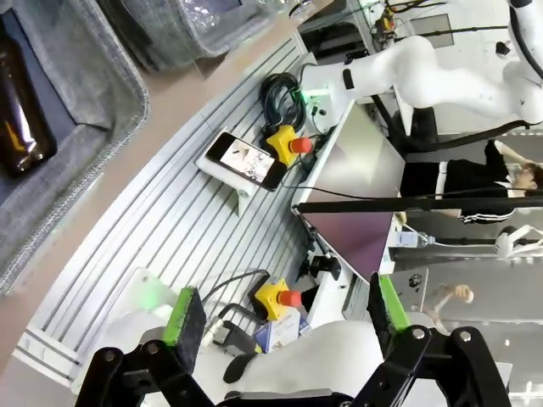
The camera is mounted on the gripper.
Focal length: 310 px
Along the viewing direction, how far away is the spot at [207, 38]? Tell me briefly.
Around 38.2 centimetres.
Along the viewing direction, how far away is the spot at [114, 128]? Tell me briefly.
Around 27.1 centimetres.
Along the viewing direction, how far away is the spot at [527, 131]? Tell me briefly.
Around 269.9 centimetres.
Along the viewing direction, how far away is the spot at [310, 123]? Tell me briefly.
Around 86.2 centimetres.
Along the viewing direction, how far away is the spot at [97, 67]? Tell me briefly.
Around 24.7 centimetres.
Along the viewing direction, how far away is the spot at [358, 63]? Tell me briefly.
Around 74.7 centimetres.
